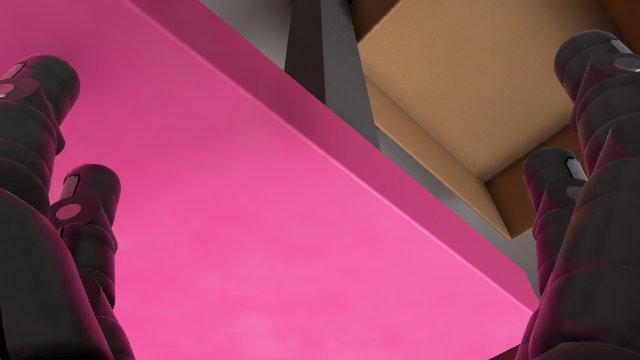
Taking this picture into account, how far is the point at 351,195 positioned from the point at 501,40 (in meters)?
0.886

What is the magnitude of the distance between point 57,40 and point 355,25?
0.694 meters

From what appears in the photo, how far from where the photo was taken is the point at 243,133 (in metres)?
0.198

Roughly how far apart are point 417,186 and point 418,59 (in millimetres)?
779

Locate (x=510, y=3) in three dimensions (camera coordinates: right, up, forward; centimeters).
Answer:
(39.1, 36.2, 91.5)

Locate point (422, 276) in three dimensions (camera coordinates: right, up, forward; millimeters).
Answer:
(59, -56, 257)

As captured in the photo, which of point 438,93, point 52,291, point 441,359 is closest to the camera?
point 52,291

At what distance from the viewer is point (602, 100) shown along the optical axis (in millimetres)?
91

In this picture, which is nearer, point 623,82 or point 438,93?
point 623,82

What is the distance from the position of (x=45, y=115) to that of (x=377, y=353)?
0.859 ft

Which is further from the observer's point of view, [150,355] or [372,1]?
[372,1]

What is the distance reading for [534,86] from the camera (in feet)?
3.370

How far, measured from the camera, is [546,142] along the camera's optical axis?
110.9 cm

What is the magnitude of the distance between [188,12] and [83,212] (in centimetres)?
10.8

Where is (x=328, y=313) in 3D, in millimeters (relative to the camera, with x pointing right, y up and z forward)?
(5, -83, 277)

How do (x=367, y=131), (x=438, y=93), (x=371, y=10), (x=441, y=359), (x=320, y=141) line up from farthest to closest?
(x=438, y=93) → (x=371, y=10) → (x=367, y=131) → (x=441, y=359) → (x=320, y=141)

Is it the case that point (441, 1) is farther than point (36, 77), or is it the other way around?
point (441, 1)

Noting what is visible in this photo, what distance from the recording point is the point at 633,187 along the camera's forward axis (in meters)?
0.064

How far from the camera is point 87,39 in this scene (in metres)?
0.172

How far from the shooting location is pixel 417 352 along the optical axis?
304mm

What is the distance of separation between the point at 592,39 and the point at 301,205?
14.4 cm

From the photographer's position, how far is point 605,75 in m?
0.096

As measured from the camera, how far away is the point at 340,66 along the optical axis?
21.78 inches
